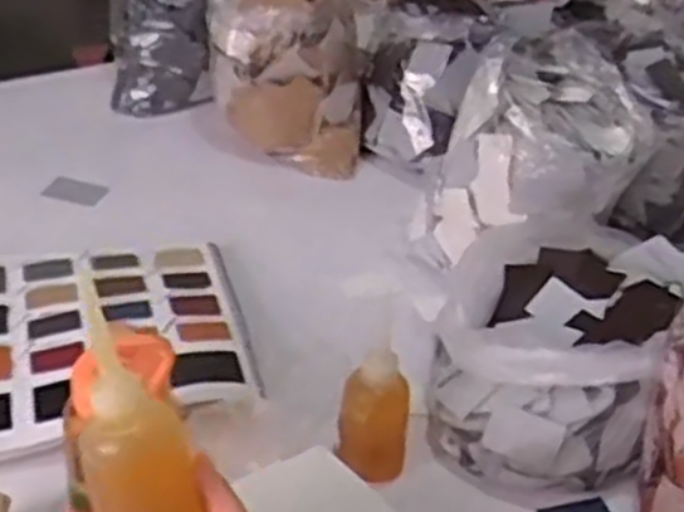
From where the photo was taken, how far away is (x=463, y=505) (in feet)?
2.81

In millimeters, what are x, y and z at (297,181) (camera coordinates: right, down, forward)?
(-57, -95, 1274)

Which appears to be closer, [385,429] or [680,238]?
[385,429]

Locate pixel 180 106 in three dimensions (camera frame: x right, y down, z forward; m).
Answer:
(-0.229, -0.212, 1.408)

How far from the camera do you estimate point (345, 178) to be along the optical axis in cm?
128.8

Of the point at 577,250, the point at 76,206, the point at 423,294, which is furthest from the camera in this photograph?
the point at 76,206

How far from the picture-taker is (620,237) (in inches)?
39.78

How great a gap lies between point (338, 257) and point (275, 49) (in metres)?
0.28

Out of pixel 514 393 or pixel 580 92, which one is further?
pixel 580 92

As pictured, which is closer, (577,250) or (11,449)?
(11,449)

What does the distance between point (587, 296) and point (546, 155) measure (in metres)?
0.14

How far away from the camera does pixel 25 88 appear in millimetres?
1386

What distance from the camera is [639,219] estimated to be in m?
1.15

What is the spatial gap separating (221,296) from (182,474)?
1.594 feet

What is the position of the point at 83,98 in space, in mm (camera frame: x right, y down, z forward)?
(-368, -223, 1419)

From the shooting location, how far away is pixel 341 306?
3.595 feet

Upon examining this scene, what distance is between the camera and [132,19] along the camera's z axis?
1.39 m

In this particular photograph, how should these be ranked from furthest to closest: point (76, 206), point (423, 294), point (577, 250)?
point (76, 206) > point (423, 294) > point (577, 250)

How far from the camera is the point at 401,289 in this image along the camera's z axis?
3.516 feet

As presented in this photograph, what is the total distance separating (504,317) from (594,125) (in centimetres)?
26.1

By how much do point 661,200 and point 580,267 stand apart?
0.821 ft

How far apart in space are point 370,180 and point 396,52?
17.2 cm

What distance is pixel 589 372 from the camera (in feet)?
2.73
